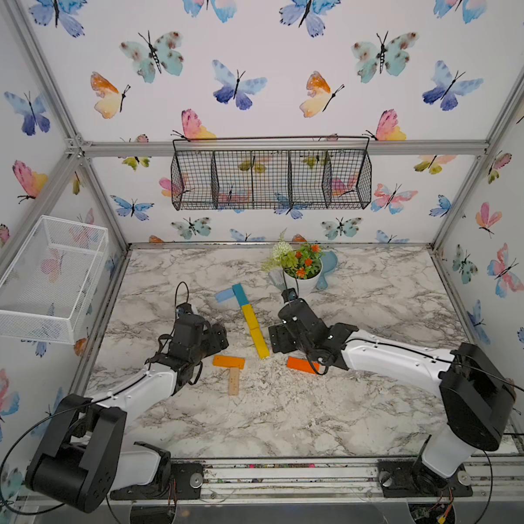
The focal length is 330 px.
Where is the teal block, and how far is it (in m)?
(238, 288), 1.111 m
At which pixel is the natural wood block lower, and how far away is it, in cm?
(233, 371), 91.6 cm
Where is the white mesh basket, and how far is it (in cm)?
(55, 272), 89.3 cm
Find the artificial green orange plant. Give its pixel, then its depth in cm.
(302, 262), 98.3 cm
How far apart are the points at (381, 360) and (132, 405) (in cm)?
40.2
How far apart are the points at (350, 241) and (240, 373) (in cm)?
67.2
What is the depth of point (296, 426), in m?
0.837
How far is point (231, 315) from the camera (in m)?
1.043
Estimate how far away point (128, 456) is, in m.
0.554
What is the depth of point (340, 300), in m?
1.087
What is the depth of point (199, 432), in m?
0.826
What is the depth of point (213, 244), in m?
1.284
